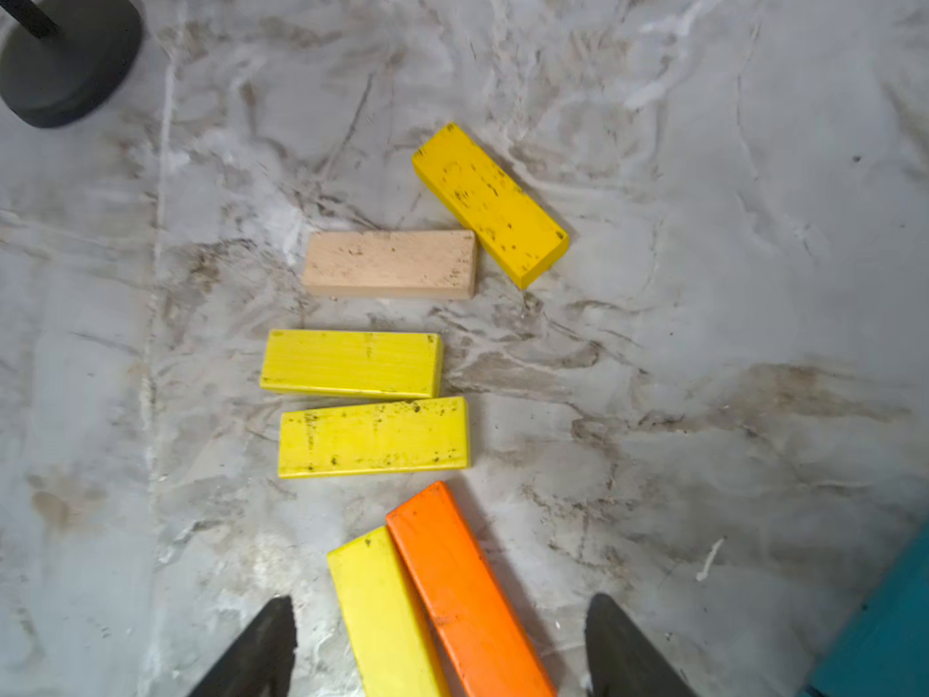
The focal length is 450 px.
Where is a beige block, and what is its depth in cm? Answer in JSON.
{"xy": [371, 262], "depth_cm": 23.0}
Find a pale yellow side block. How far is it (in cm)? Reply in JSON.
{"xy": [402, 436], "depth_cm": 20.4}
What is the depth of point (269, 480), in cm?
22.7
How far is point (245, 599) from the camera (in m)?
0.214
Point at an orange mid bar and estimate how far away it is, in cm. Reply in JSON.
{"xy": [487, 642], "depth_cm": 17.8}
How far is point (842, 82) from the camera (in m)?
0.216
